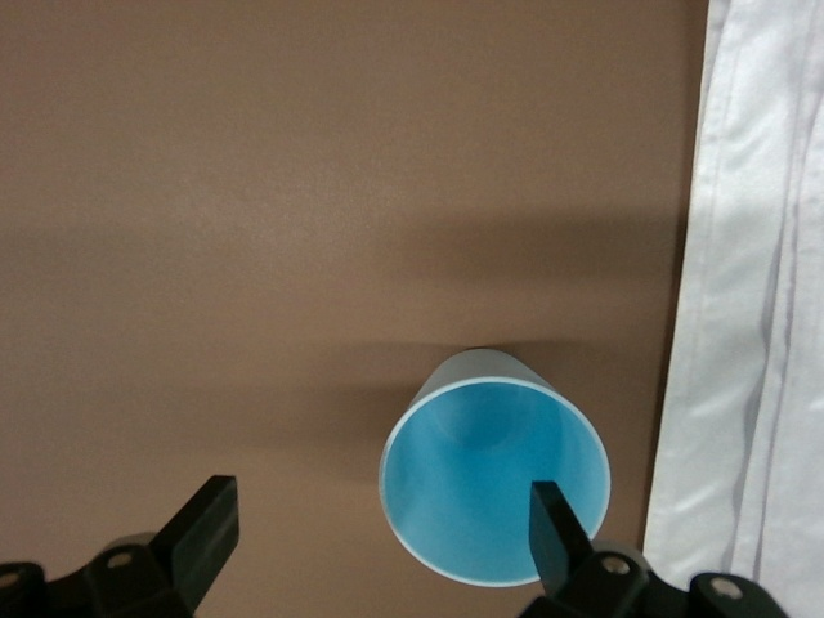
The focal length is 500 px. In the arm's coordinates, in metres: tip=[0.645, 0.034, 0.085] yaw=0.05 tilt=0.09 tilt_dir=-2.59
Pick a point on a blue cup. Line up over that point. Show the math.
Blue cup: at (487, 430)
Where the gripper would land: (391, 480)
Error right in the picture ≈ 0.039 m
Error up in the picture ≈ -0.009 m (measured in the arm's xy plane; from this camera angle, the point appears above the landing spot)
Picture right, in the arm's axes = (cos(yaw), sin(yaw)) = (cos(0.05), sin(0.05)) = (0.999, 0.050)
Picture up, in the arm's axes = (-sin(yaw), cos(yaw)) = (-0.050, 0.999)
Move = error right * picture right + error up * picture up = 0.039 * (0.999, 0.050) + (-0.009) * (-0.050, 0.999) = (0.039, -0.007) m
Goal = tip + move = (0.645, 0.034) + (0.039, -0.007) = (0.684, 0.027) m
Distance to move = sqrt(0.039^2 + (-0.007)^2) = 0.040 m
Lined up already (within 0.02 m)? 0.040 >= 0.02, so no
